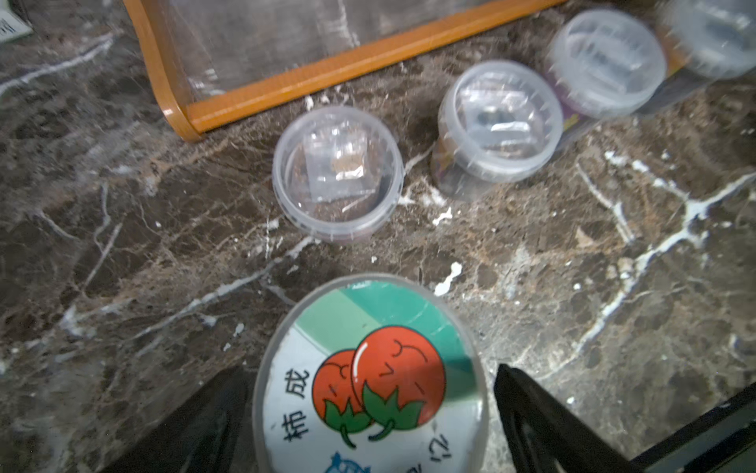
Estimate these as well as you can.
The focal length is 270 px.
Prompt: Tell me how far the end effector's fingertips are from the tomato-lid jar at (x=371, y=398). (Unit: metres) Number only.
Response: 0.006

